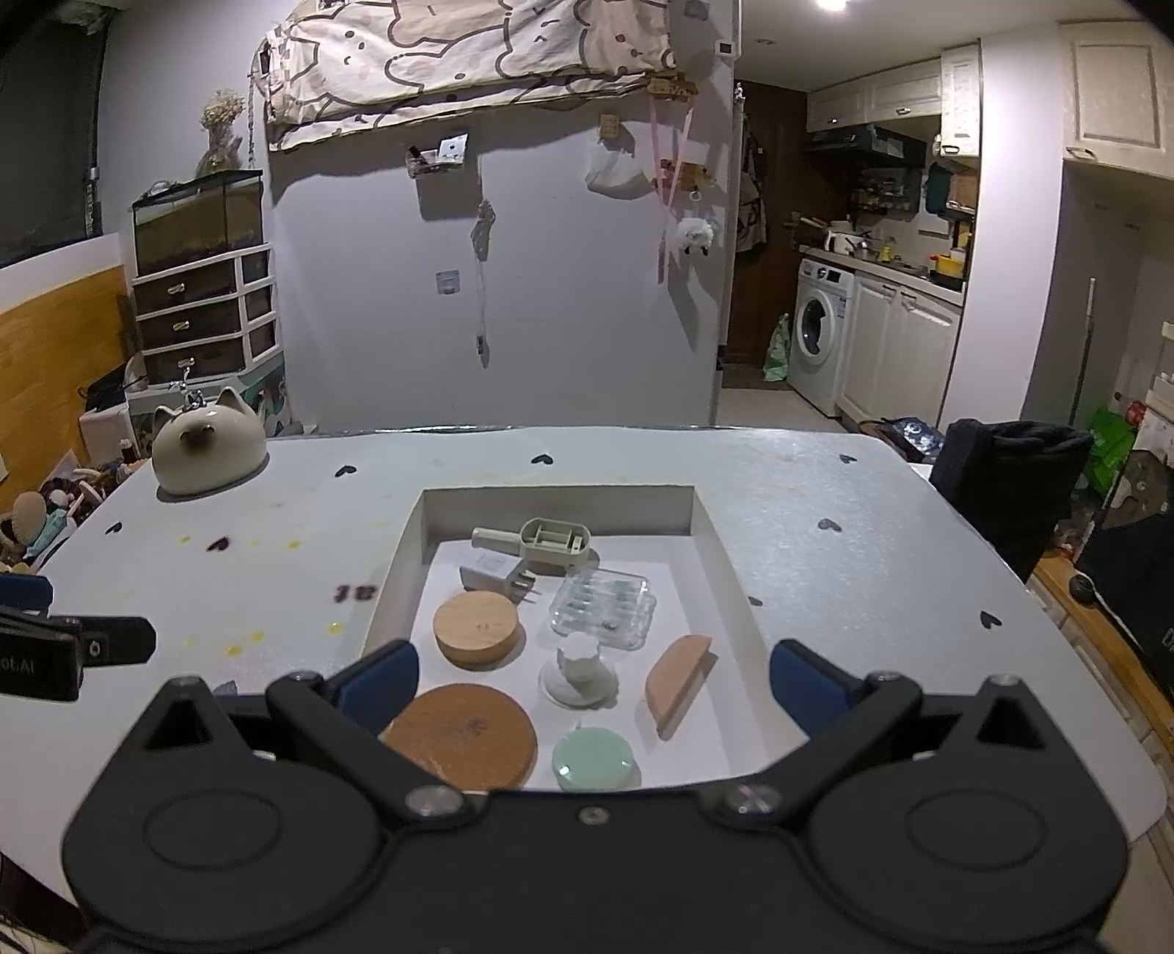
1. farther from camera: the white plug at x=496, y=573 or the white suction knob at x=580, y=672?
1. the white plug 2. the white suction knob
1
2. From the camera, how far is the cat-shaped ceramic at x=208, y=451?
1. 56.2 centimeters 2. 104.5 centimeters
1
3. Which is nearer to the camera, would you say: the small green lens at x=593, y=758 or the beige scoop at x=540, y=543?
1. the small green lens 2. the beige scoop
1
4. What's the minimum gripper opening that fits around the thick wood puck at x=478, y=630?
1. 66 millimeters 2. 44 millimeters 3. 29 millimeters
1
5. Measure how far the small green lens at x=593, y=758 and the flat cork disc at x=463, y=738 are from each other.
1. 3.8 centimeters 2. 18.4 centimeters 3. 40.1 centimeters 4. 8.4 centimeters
4
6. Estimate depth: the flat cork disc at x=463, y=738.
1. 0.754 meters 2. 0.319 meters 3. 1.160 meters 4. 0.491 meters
2
